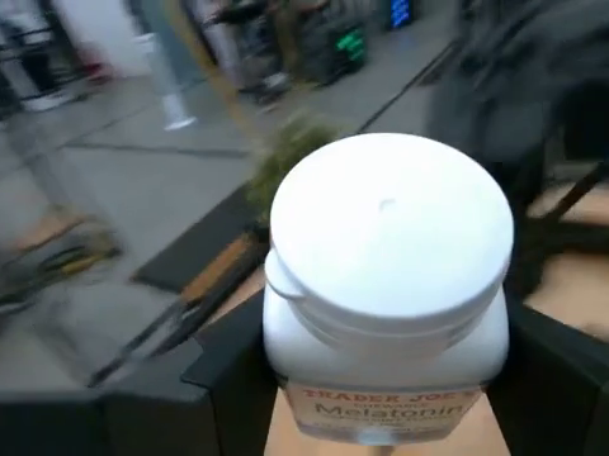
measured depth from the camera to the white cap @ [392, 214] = 0.066 m
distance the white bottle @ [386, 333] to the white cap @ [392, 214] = 0.019 m
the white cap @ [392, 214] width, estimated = 0.038 m
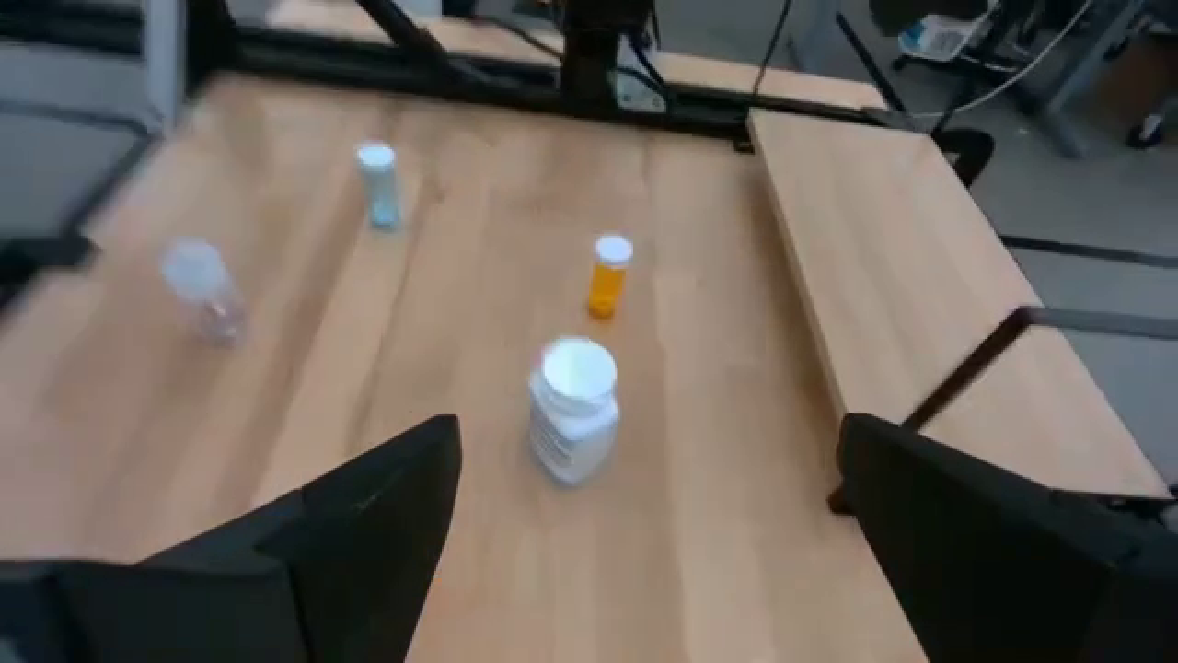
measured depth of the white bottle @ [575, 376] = 0.301 m
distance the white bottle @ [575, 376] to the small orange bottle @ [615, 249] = 0.128 m
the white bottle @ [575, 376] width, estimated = 0.047 m
